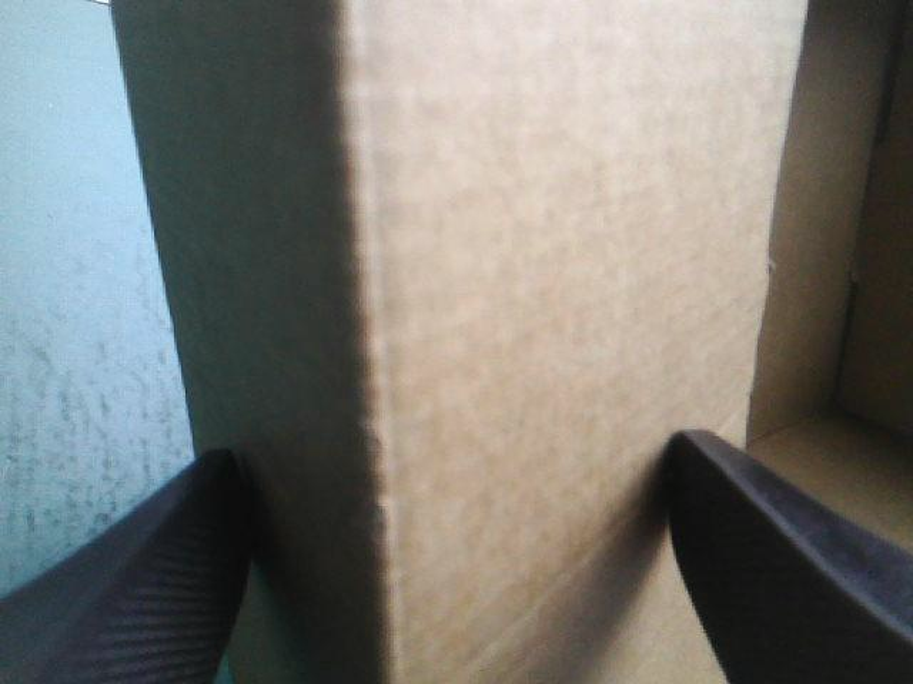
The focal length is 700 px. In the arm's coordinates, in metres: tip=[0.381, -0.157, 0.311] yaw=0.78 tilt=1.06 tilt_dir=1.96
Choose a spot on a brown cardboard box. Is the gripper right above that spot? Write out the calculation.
Brown cardboard box: at (464, 231)
Going straight down, the gripper lands at: (460, 491)
Offset right in the picture ≈ -0.034 m
Offset up in the picture ≈ 0.007 m
Picture right, in the arm's axes = (cos(yaw), sin(yaw)) = (cos(0.78), sin(0.78)) = (0.711, 0.703)
Picture up, in the arm's axes = (-sin(yaw), cos(yaw)) = (-0.703, 0.711)
Move = offset right × picture right + offset up × picture up = -0.034 × (0.711, 0.703) + 0.007 × (-0.703, 0.711) = (-0.029, -0.019) m
Target = tip + move = (0.381, -0.157) + (-0.029, -0.019) = (0.352, -0.176) m
Distance to move = √((-0.029)² + (-0.019)²) = 0.035 m
Lined up (within 0.02 m)? 0.035 ≥ 0.02, so no
